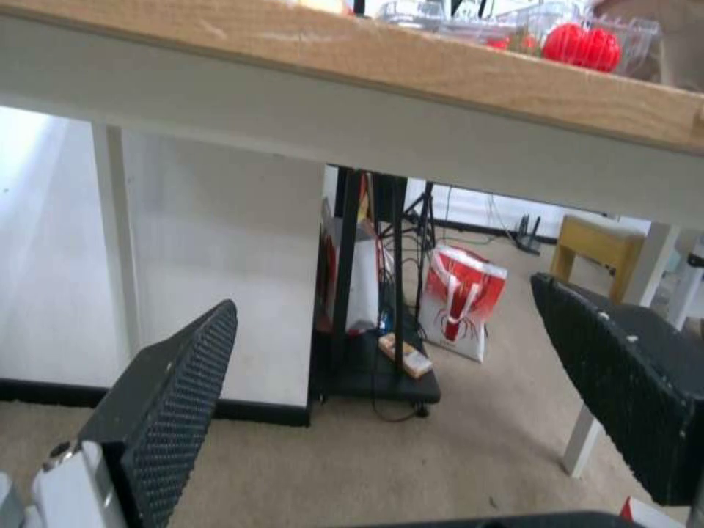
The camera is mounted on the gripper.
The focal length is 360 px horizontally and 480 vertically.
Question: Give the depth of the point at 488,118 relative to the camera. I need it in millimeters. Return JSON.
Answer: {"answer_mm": 204}

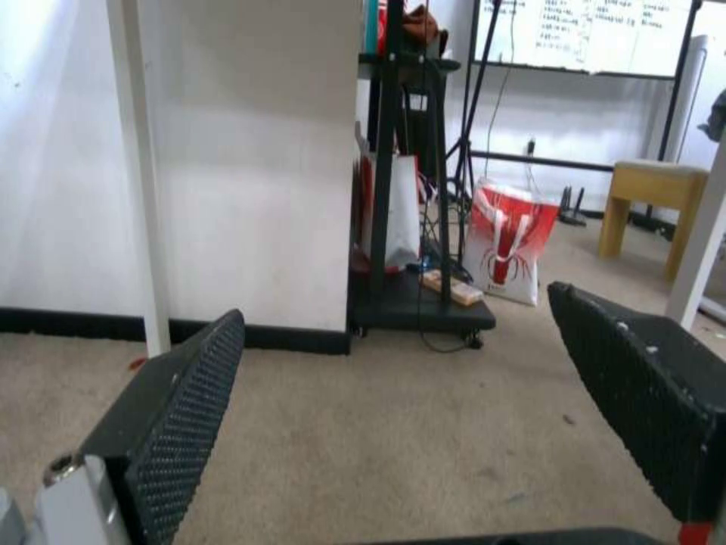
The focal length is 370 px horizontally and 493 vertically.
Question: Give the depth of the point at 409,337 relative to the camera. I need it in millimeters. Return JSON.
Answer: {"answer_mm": 1056}

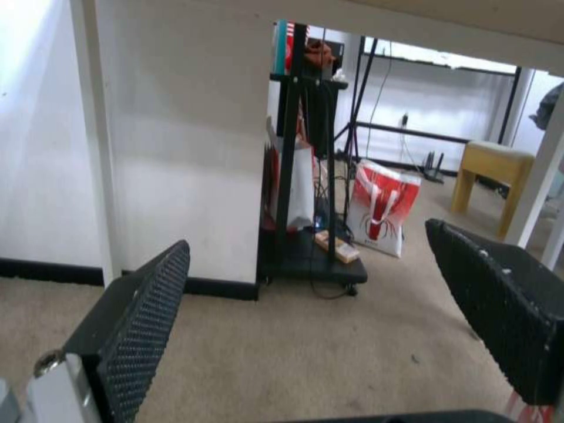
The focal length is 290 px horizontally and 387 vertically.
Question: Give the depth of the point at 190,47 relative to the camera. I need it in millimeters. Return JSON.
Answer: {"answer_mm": 755}

